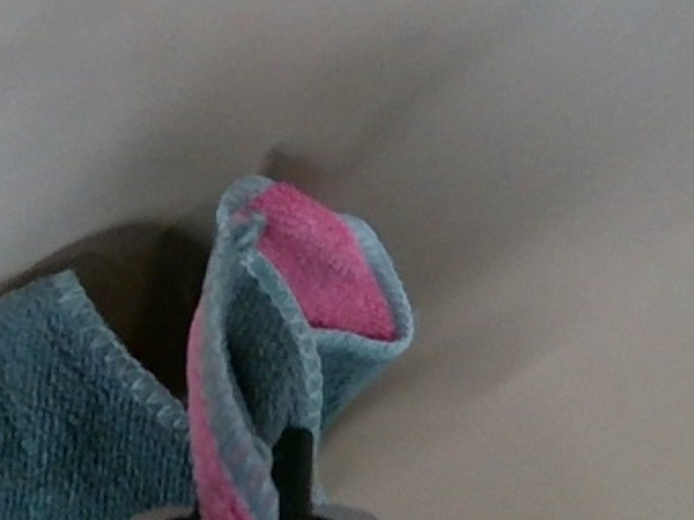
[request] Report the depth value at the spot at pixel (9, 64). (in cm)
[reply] 16.1 cm
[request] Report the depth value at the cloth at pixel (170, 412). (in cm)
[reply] 16.5 cm
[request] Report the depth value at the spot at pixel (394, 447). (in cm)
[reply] 20.8 cm
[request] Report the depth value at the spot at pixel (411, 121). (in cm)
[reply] 17.3 cm
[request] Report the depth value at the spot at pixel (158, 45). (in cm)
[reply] 16.2 cm
